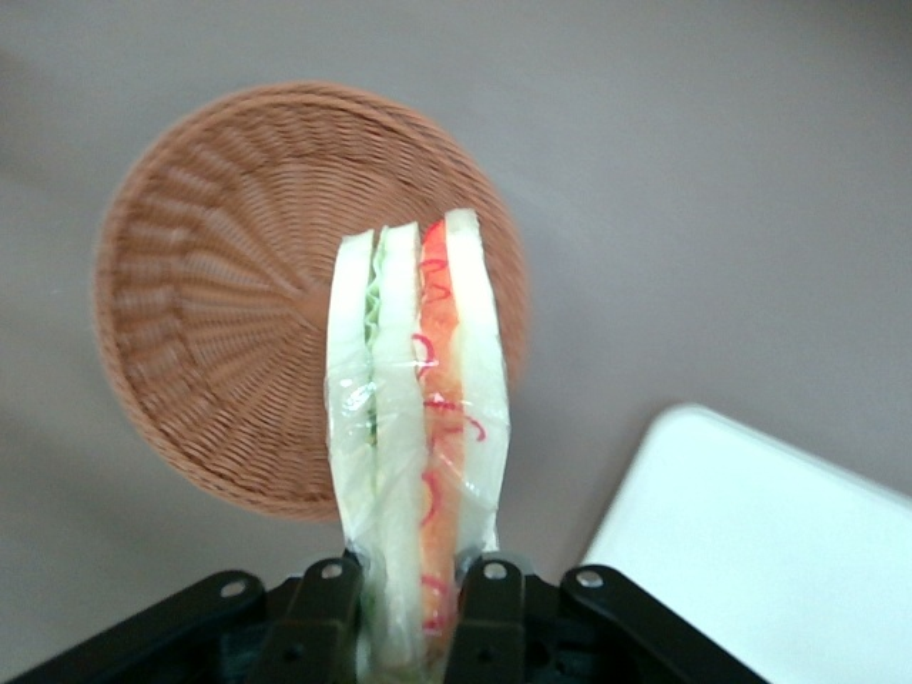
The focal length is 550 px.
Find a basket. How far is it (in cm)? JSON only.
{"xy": [225, 224], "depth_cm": 40.4}
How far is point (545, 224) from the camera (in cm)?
41.4
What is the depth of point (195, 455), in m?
0.390
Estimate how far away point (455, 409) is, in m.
0.150
